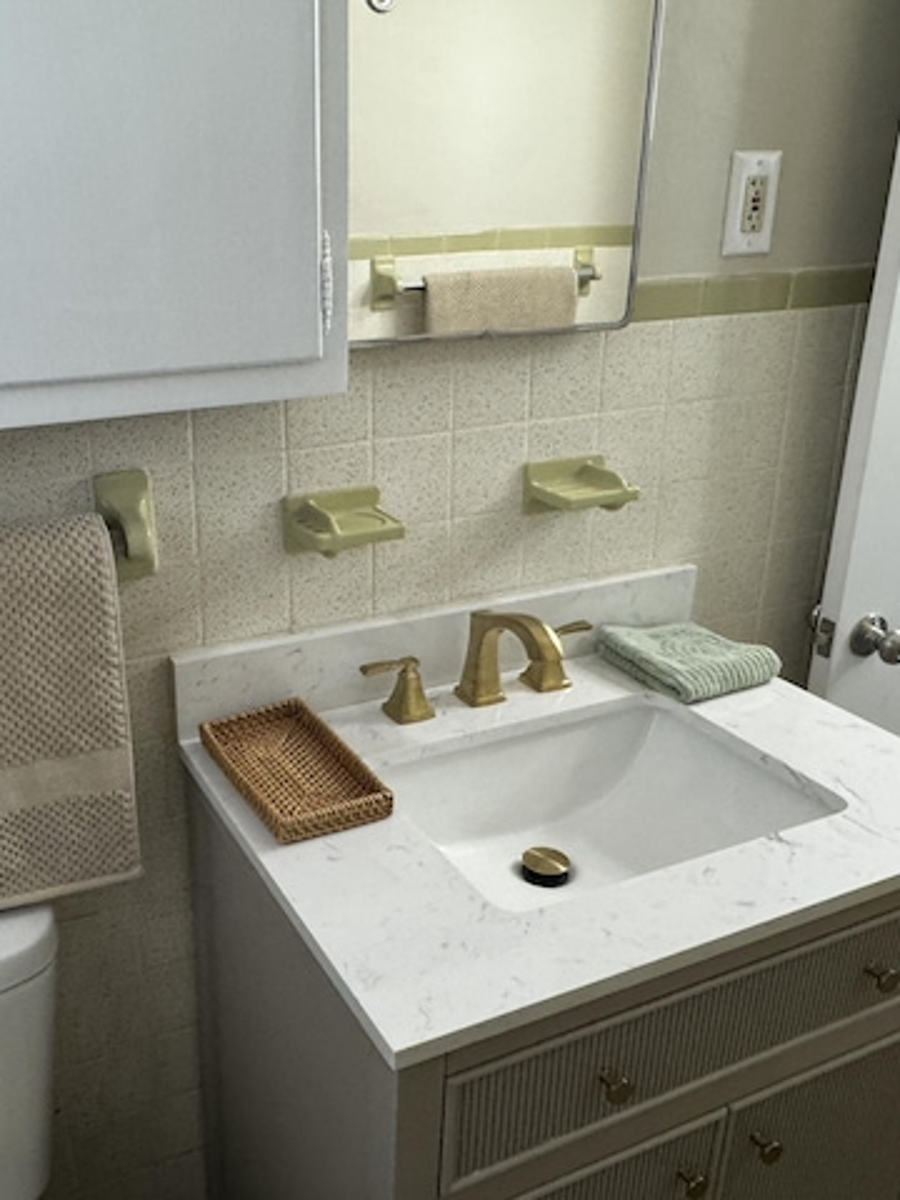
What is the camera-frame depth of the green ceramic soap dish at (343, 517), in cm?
117.8
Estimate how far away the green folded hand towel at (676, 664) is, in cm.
132.2
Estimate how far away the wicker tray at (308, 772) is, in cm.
111.8
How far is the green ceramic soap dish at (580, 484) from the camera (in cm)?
130.2
